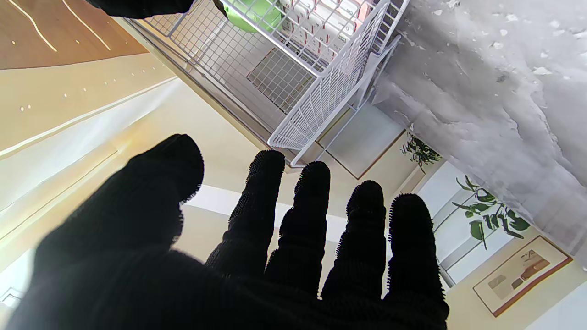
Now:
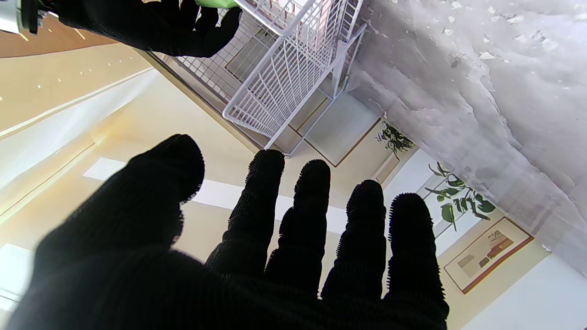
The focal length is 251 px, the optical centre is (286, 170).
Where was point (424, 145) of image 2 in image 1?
[453, 158]
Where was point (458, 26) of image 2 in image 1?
[511, 40]
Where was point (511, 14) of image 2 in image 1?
[579, 29]
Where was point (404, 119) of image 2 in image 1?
[432, 131]
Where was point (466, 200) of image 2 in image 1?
[497, 217]
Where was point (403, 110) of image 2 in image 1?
[433, 123]
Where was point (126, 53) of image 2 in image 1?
[150, 64]
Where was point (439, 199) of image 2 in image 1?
[468, 214]
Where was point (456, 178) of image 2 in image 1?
[486, 193]
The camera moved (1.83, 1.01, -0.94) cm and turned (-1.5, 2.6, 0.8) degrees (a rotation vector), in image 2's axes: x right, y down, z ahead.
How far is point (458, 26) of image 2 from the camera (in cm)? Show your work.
Match in image 1: (511, 40)
Lens distortion: small
Without the rotation = (511, 40) rotated by (1.5, -2.6, -0.8) degrees = (492, 34)
Shift in x = 492 - 458 = 34 px
Pixels from centre = 492 - 286 = 206 px
Depth = (focal length * move right - pixels from centre * move ahead) / shift = (251 * 1.83 - 206 * (-0.94)) / 34 = (459.33 - (-193.64)) / 34 = 652.97 / 34 = 19.2 cm
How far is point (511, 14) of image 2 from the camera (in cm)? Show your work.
Match in image 1: (579, 29)
Lens distortion: too large to triangulate
Depth by eye: about 14.9 cm
